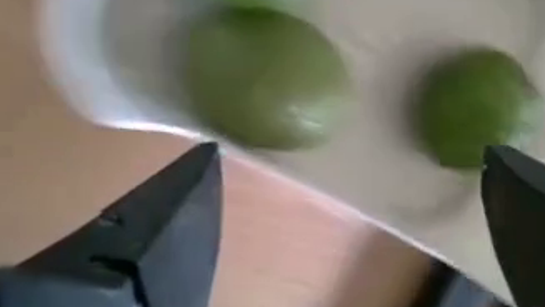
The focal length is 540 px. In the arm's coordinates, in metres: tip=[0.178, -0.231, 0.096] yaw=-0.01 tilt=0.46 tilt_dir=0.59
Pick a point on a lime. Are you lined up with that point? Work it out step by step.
Lime: at (267, 74)
Spot straight below the gripper: (257, 122)
Offset right in the picture ≈ 0.003 m
Offset up in the picture ≈ 0.015 m
Picture right, in the arm's axes = (cos(yaw), sin(yaw)) = (cos(-0.01), sin(-0.01)) = (1.000, -0.010)
Picture up, in the arm's axes = (-sin(yaw), cos(yaw)) = (0.010, 1.000)
Move = offset right × picture right + offset up × picture up = 0.003 × (1.000, -0.010) + 0.015 × (0.010, 1.000) = (0.003, 0.015) m
Target = tip + move = (0.178, -0.231) + (0.003, 0.015) = (0.181, -0.216) m
Length of the move = √(0.003² + 0.015²) = 0.015 m
Lined up (within 0.02 m)? 0.015 < 0.02, so yes
